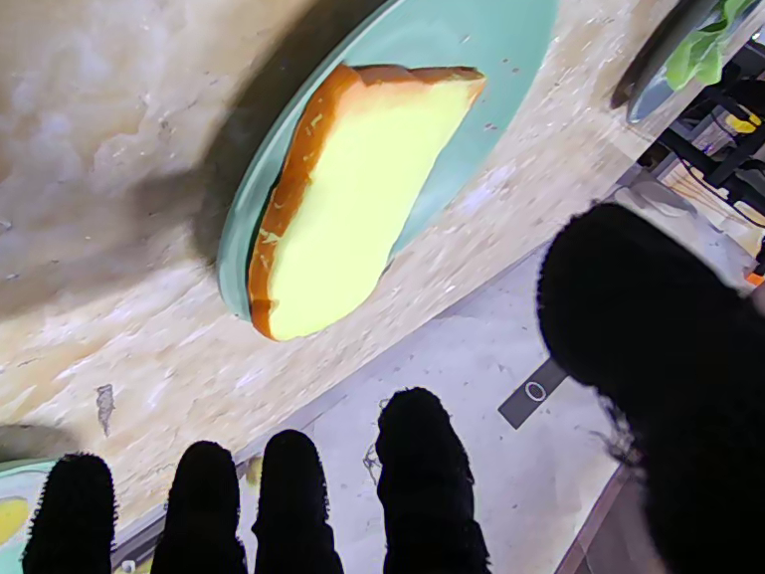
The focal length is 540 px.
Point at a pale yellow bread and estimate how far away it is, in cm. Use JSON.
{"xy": [383, 115], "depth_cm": 19.7}
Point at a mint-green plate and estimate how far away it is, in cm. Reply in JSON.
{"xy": [468, 18], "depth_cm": 20.3}
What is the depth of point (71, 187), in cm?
15.0
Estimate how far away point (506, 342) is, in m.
0.768
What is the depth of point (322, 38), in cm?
17.0
